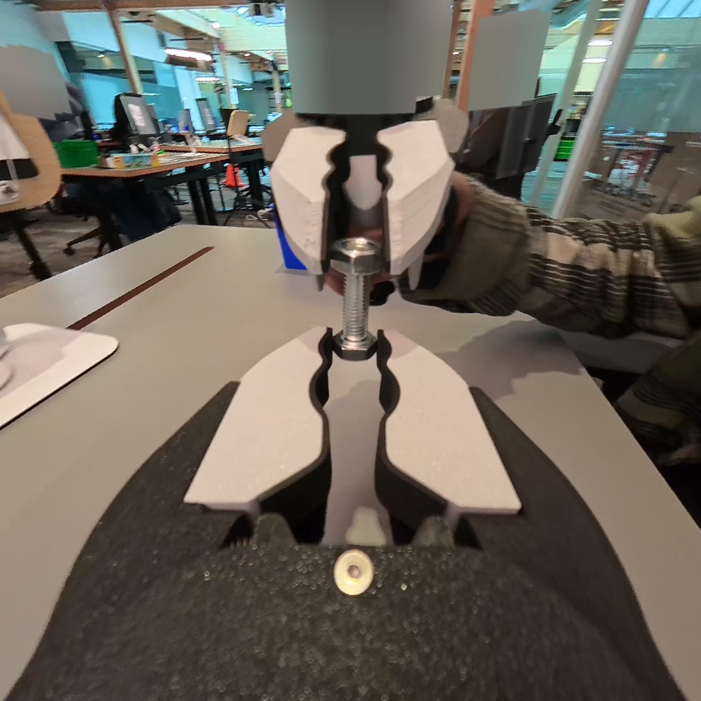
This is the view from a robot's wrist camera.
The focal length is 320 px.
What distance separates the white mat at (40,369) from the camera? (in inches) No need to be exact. That's 13 in.
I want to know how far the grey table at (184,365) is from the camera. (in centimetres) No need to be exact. The camera is 33 cm from the grey table at (184,365).
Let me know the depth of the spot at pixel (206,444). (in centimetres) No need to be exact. That's 7 cm.
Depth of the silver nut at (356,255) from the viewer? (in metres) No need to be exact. Roughly 0.10 m from the viewpoint.
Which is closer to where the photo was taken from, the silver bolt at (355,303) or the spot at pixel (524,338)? The silver bolt at (355,303) is nearer.
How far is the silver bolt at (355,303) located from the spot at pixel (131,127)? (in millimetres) I'd say 3943 mm.
